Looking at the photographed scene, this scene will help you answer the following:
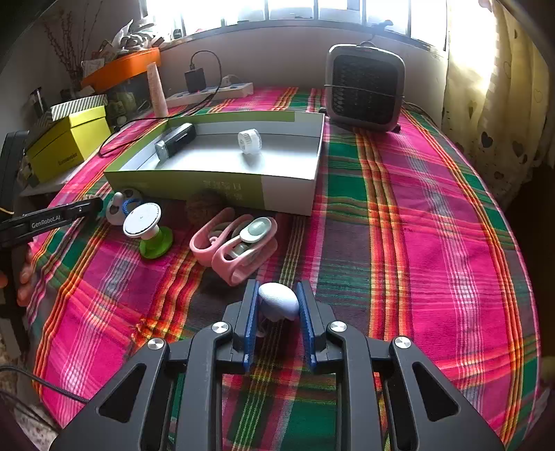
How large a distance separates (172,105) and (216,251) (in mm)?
552

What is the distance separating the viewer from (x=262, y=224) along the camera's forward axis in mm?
137

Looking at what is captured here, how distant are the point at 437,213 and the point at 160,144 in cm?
32.5

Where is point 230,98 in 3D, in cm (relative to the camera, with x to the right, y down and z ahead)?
(-10.8, -32.0, 43.0)

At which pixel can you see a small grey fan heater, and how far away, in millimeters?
(366,92), 232 millimeters

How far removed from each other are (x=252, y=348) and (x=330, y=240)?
99 millimetres

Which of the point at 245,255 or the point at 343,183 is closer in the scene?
the point at 245,255

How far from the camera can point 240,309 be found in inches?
3.46

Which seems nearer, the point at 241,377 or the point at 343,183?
the point at 241,377

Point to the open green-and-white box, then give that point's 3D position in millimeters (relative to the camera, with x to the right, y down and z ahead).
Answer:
[222,186], at (-42, -37, 162)

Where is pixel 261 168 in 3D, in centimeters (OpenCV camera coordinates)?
(-1.6, -6.6, 21.3)

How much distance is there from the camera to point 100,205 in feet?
0.61

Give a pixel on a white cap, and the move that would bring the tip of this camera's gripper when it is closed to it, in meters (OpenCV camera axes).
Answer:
(249,141), offset (-0.031, -0.136, 0.088)

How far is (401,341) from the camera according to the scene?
62 millimetres

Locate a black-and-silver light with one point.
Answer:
(174,141)

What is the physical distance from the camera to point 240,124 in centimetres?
26.2

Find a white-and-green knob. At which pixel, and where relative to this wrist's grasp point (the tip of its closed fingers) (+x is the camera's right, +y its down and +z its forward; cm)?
(147, 229), offset (-8.9, -3.8, -0.2)

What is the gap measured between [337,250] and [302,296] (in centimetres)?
5.8

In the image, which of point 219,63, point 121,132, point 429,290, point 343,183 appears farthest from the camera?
point 219,63

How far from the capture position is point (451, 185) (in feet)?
0.63

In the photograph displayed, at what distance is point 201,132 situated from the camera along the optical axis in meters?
0.28

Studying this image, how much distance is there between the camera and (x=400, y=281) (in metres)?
0.13
